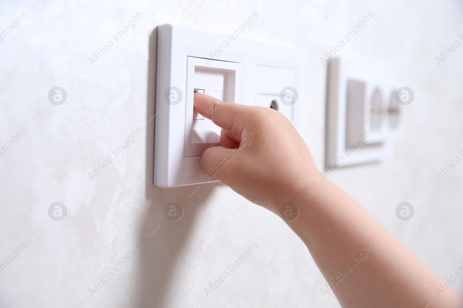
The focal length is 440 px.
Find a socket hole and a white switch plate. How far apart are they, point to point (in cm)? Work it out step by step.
Socket hole: pixel (376, 109), depth ≈ 40.7 cm
White switch plate: pixel (217, 81), depth ≈ 28.4 cm
Difference across the image ≈ 14.4 cm
Depth difference = 40.7 − 28.4 = 12.3 cm
Distance = √(difference across the image² + depth difference²) = √(14.4² + 12.3²) = 18.9 cm
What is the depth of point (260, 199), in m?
0.264
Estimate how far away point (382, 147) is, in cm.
42.8
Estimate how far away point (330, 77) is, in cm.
38.1
